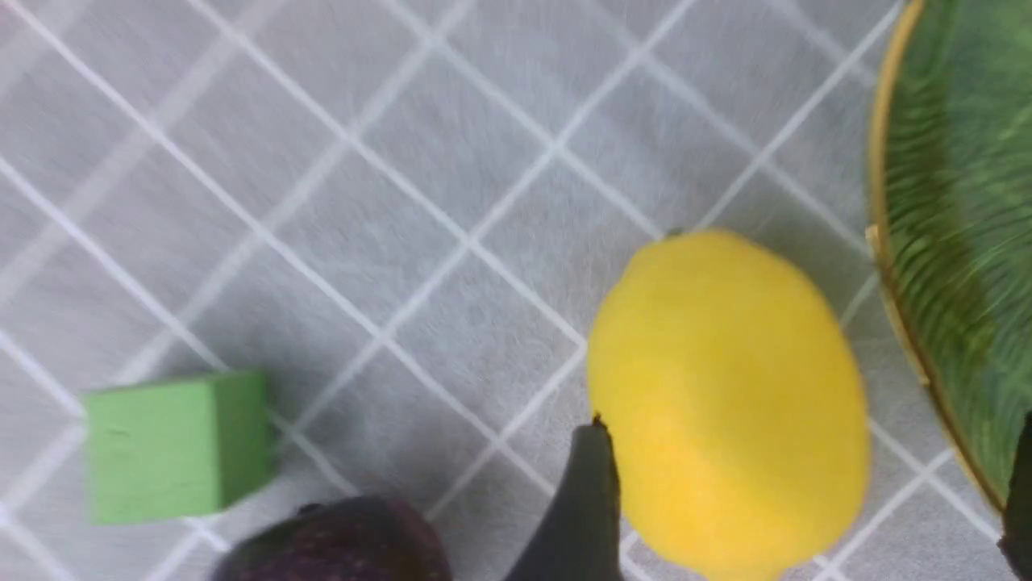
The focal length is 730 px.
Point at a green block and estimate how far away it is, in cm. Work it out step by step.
Location: (177, 440)
Edge pixels: (170, 381), (186, 514)
Apparent size = sqrt((186 - 170)^2 + (514 - 381)^2) = 134 px
Real size: about 3.5 cm
Depth = focal length * real size / apparent size = 730 * 3.5 / 134 = 19.1 cm
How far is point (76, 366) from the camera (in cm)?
22.7
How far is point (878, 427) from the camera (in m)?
0.218
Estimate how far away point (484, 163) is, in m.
0.225
